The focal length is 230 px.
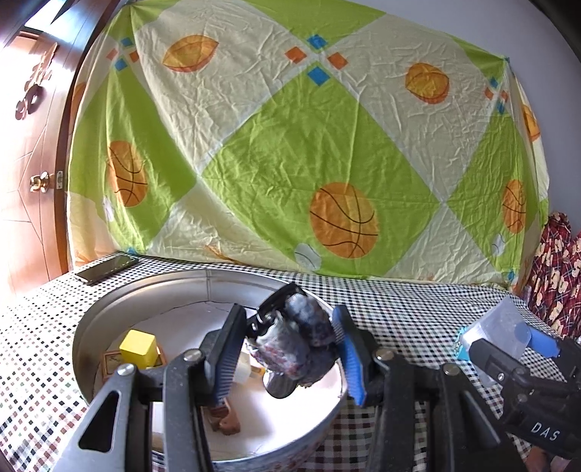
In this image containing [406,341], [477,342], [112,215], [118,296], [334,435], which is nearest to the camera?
[477,342]

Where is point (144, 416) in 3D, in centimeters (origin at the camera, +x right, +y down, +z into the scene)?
(-4.7, 5.7, 4.6)

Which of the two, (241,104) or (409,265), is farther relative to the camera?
(409,265)

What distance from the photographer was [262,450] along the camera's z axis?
119mm

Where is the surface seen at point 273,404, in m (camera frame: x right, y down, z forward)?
(-0.015, 0.151, 0.169)

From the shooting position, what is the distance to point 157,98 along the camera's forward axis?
1.341ft

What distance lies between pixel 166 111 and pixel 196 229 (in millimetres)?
289

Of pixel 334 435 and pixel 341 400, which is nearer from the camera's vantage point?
pixel 341 400

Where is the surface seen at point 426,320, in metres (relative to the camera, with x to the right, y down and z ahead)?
(0.247, 0.149, 0.347)

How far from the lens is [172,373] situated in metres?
0.057

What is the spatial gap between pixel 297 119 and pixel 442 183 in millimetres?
360

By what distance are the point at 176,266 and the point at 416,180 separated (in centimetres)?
57.4

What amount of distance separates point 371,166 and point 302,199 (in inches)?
6.38

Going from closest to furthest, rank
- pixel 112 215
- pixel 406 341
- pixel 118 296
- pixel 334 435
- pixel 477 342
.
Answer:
pixel 477 342
pixel 334 435
pixel 118 296
pixel 406 341
pixel 112 215

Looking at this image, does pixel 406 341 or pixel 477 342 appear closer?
pixel 477 342

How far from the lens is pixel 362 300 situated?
1.369 feet

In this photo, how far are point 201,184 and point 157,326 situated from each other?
12.62 inches

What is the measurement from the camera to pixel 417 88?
1.329ft

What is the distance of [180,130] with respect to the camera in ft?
1.420

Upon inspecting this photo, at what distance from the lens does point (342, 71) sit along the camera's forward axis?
402mm

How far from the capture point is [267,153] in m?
0.445

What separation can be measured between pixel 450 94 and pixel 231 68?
0.529 meters

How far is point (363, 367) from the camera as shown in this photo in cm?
6.5
